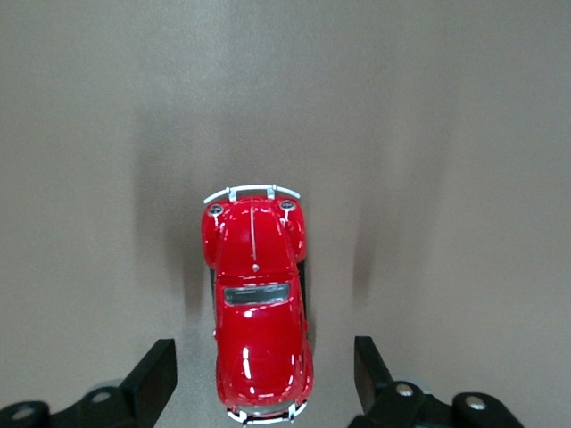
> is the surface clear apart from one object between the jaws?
Yes, there's only one object on it.
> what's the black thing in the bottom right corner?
It's one of the gripper's fingers.
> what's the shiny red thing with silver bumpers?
It's a toy car.
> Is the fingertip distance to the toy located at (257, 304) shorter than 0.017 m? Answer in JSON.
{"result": false}
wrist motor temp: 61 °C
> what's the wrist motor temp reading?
61 °C
